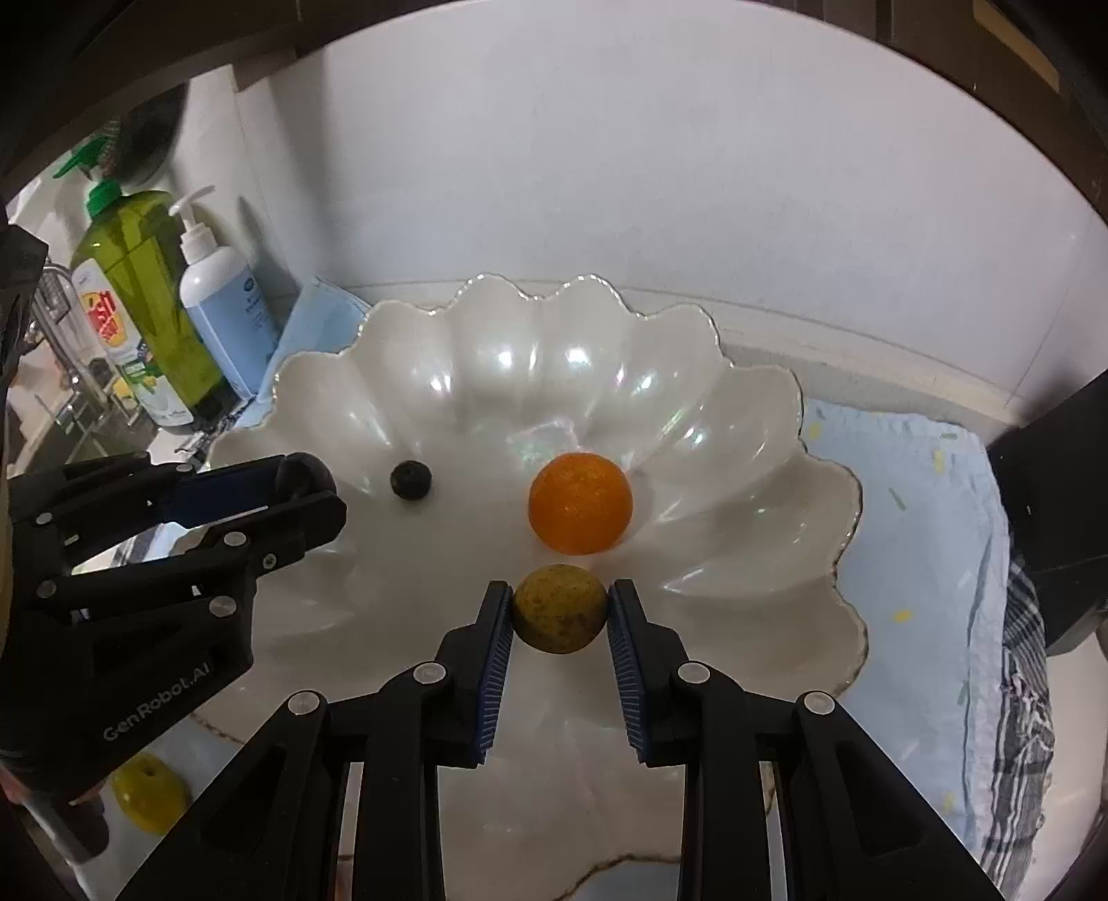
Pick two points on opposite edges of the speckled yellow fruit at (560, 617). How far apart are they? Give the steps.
Physical span ≈ 2.5 cm
Edge pixels: (560, 564), (560, 654)
Span in the image = 654 - 564 = 90 px
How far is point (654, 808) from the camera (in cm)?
12.1
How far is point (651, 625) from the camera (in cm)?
9.4
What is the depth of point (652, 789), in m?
0.123
